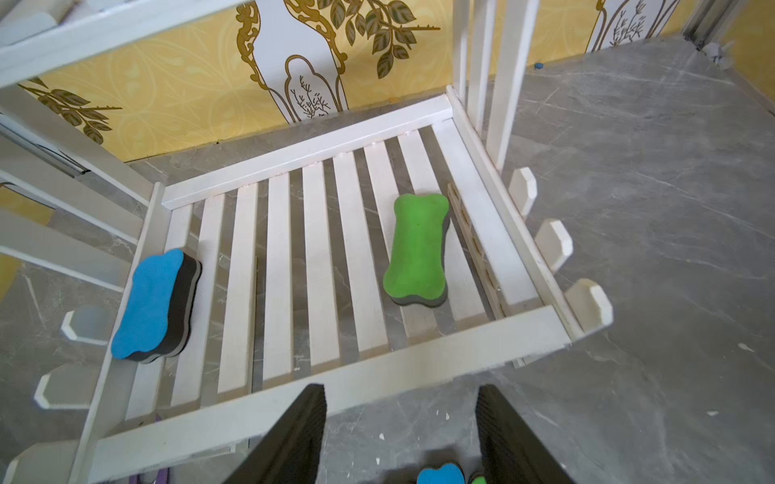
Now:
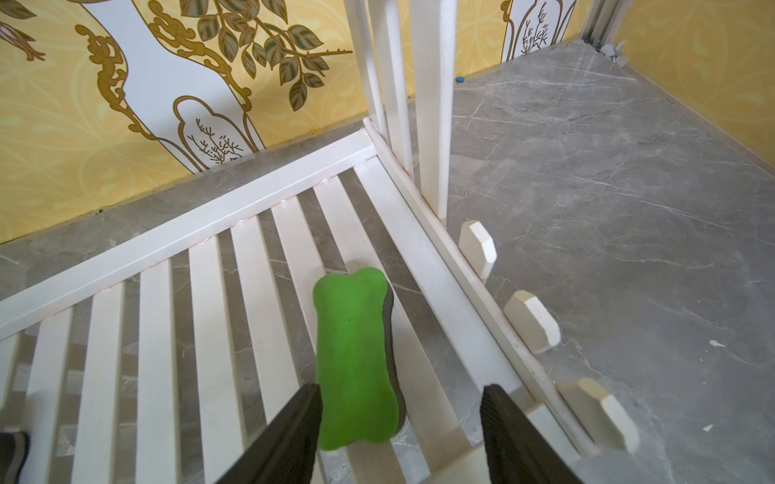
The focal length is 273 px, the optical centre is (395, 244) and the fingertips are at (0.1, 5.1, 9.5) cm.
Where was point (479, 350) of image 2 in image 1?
[509, 269]
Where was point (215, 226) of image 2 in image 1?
[323, 154]
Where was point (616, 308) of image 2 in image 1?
[648, 297]
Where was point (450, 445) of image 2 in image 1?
[474, 320]
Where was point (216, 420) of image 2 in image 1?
[317, 277]
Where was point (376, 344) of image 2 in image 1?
[435, 242]
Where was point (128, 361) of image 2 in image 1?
[258, 234]
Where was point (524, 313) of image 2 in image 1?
[549, 232]
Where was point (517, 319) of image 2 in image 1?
[543, 242]
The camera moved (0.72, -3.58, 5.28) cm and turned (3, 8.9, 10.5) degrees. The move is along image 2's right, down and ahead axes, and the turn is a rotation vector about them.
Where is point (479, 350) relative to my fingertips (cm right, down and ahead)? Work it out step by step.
Same point in image 1: (509, 269)
Lens distortion: small
Without the rotation = (509, 269) rotated by (-3, -8.9, -10.5) degrees = (466, 265)
Parallax in y = 265 - 350 = -85 px
Pixels from centre = 265 - 244 = 21 px
Depth = (focal length × move down - pixels from centre × move ahead) / parallax = (273 × (-3.58) - 21 × 5.28) / (-85) = (-977.34 - 110.88) / (-85) = -1088.22 / (-85) = 12.8 cm
Right of the camera ≈ 3.9 cm
Down from the camera ≈ 4.6 cm
Offset = (right, down, depth) - fingertips = (3.9, 4.6, 12.8) - (0.1, 5.1, 9.5) = (3.8, -0.5, 3.3) cm
Between the fingers? no
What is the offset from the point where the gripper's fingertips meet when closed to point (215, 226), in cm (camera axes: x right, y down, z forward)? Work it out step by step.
Same point in image 1: (323, 154)
Lens distortion: small
Without the rotation = (323, 154) rotated by (-3, -8.9, -10.5) degrees = (262, 184)
Parallax in x = 262 - 215 = 47 px
Pixels from centre = 262 - 395 = -133 px
Depth = (focal length × move right - pixels from centre × move ahead) / parallax = (273 × 0.72 - (-133) × 5.28) / 47 = (196.56 - (-702.24)) / 47 = 898.8 / 47 = 19.1 cm
Right of the camera = (x - centre x) × depth / focal length = (215 - 395) × 19.1 / 273 = -12.6 cm
Down from the camera = (y - centre y) × depth / focal length = (226 - 244) × 19.1 / 273 = -1.3 cm
Offset = (right, down, depth) - fingertips = (-12.6, -1.3, 19.1) - (0.1, 5.1, 9.5) = (-12.7, -6.4, 9.6) cm
Between the fingers? no
